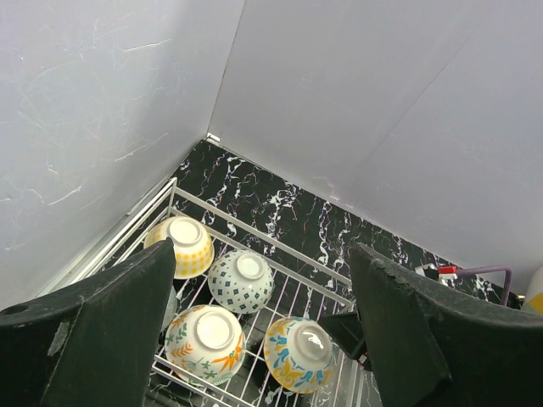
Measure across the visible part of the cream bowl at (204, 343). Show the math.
Actual size ≈ 11.7 cm
Opposite edges: (171, 322), (243, 359)
Size in the image = √((243 − 171)² + (359 − 322)²) = 81 px
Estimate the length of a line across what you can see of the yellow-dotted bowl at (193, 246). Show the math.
Actual size ≈ 10.9 cm
Opposite edges: (160, 223), (206, 270)
Size in the image = √((206 − 160)² + (270 − 223)²) = 66 px
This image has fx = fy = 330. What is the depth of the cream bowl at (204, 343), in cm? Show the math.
Depth = focal length × actual size ÷ size in the image = 330 × 11.7 ÷ 81 = 47.7 cm
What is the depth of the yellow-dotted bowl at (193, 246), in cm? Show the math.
Depth = focal length × actual size ÷ size in the image = 330 × 10.9 ÷ 66 = 54.5 cm
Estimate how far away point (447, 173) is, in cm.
77.5
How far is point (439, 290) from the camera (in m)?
0.090
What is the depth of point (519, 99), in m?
0.644
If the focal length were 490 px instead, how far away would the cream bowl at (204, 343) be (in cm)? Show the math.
Depth = focal length × actual size ÷ size in the image = 490 × 11.7 ÷ 81 = 70.8 cm
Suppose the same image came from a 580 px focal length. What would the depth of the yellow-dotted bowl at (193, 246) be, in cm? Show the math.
Depth = focal length × actual size ÷ size in the image = 580 × 10.9 ÷ 66 = 95.8 cm
